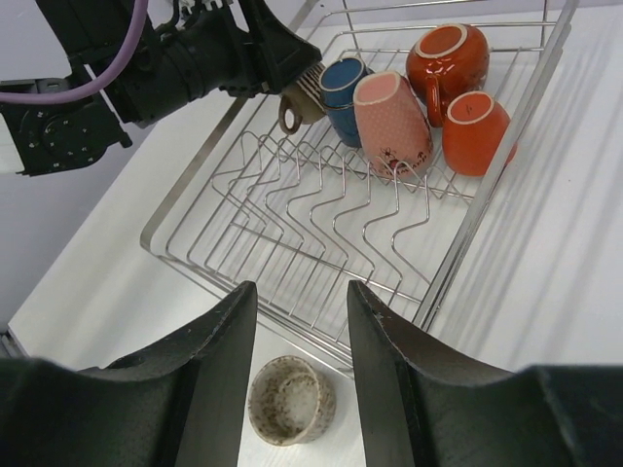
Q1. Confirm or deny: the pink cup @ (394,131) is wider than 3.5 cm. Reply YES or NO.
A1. YES

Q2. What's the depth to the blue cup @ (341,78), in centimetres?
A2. 38.8 cm

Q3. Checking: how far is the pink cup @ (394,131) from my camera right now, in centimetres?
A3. 34.7 cm

